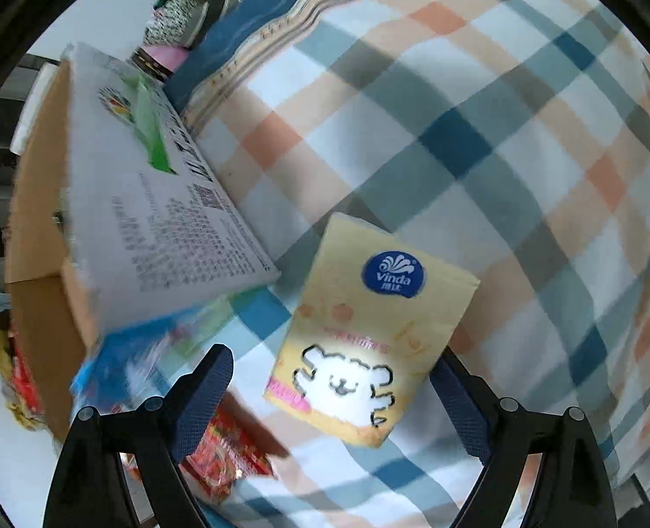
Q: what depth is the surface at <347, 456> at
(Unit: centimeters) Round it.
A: Around 14 cm.
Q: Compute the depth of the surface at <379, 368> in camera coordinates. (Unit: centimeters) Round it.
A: Maybe 10 cm.
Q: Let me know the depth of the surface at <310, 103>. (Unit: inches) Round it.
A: About 5 in from the camera.
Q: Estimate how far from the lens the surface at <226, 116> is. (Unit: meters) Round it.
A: Looks like 0.15 m.
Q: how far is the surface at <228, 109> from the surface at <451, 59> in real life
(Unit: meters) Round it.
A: Straight line: 0.15 m.
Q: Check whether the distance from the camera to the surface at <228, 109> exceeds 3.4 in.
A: yes
